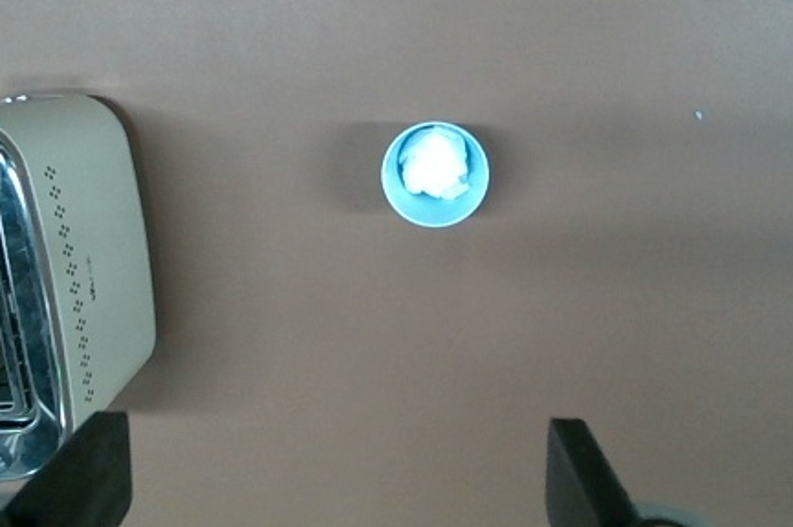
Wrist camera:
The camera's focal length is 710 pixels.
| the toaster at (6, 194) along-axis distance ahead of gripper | 27.3cm |
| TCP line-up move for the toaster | 22.3cm to the left / 3.5cm up |
